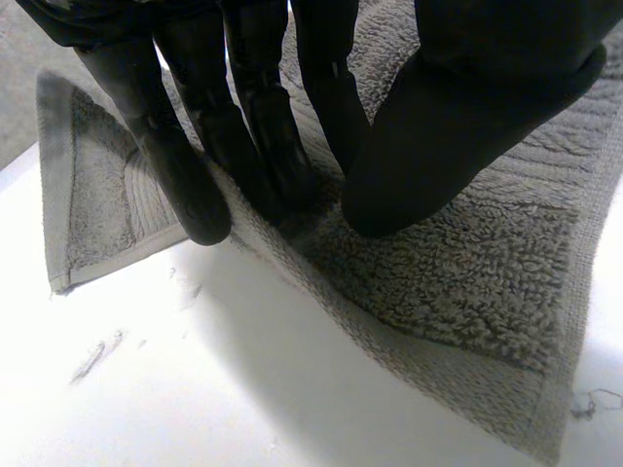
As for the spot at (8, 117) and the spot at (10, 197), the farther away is the spot at (8, 117).
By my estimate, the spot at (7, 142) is 56.3 cm from the camera.
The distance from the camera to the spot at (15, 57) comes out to 54.1 cm.
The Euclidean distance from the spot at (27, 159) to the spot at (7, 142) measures 6.2 cm.
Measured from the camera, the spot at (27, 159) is 53.9 cm away.
